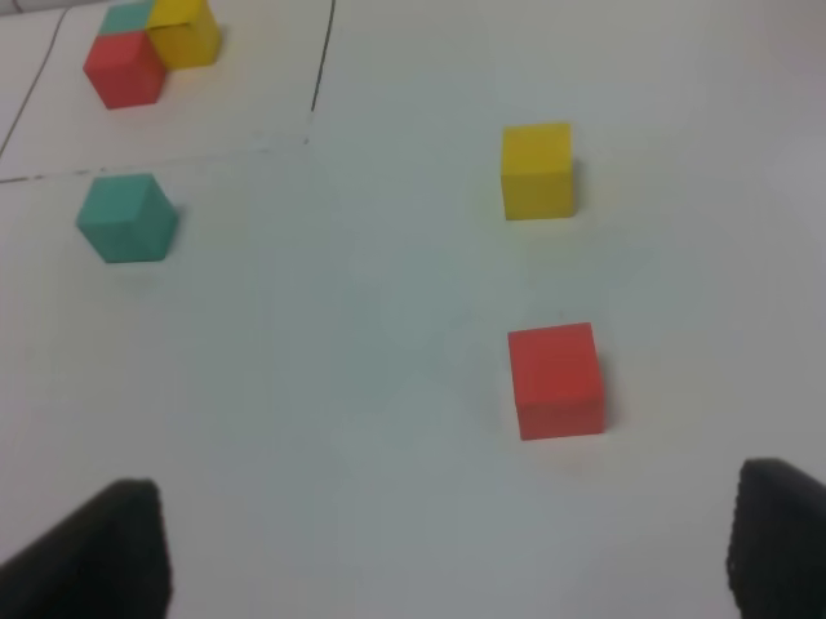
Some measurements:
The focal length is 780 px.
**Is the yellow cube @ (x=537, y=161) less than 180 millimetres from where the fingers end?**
No

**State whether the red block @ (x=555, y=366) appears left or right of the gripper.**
Right.

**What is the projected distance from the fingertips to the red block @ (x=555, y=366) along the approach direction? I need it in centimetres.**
I'd say 23 centimetres.

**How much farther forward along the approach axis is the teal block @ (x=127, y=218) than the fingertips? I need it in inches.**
15 inches from the fingertips.

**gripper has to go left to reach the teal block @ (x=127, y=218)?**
Yes

